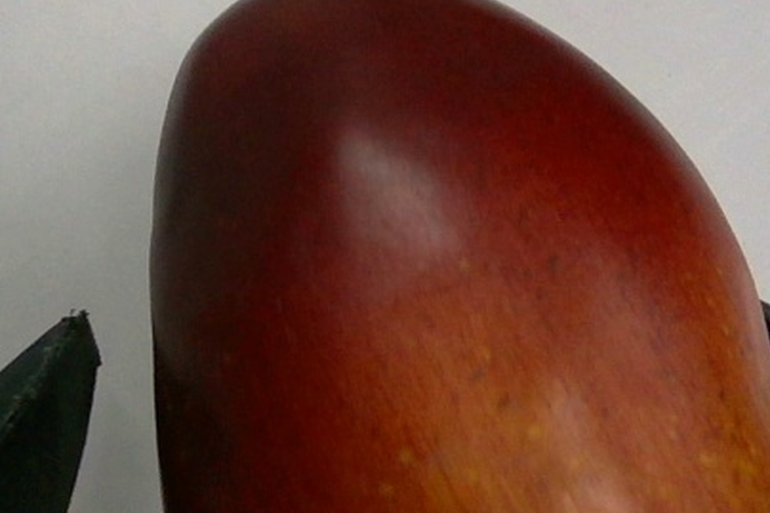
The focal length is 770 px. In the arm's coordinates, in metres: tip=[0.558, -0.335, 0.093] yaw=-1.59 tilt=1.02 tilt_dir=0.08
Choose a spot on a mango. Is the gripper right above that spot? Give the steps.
Mango: at (435, 287)
Spot straight below the gripper: (404, 323)
Offset right in the image ≈ 0.006 m
Offset up in the image ≈ -0.007 m (as if seen from straight overhead; perspective puts the point's pixel above the landing spot)
Image right, in the arm's axes = (cos(yaw), sin(yaw)) = (cos(-1.59), sin(-1.59)) = (-0.019, -1.000)
Image up, in the arm's axes = (-sin(yaw), cos(yaw)) = (1.000, -0.019)
Move = offset right × image right + offset up × image up = 0.006 × (-0.019, -1.000) + (-0.007) × (1.000, -0.019) = (-0.007, -0.006) m
Target = tip + move = (0.558, -0.335) + (-0.007, -0.006) = (0.551, -0.341) m
Length of the move = √((-0.007)² + (-0.006)²) = 0.009 m
Lined up (within 0.02 m)? 0.009 < 0.02, so yes
